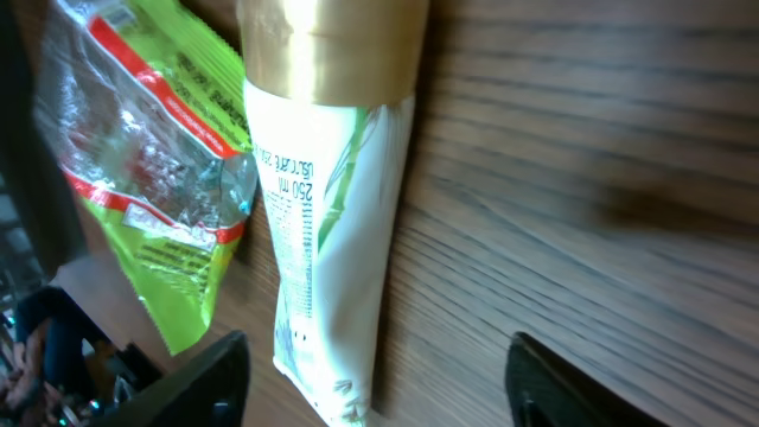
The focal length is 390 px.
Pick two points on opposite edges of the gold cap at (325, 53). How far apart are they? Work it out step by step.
Actual size ~ 4.5 cm
Endpoints: (244, 53), (420, 53)
Size in the image = 420 - 244 = 176 px
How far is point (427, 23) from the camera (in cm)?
11.6
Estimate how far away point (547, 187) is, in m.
0.11
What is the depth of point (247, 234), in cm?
22.0
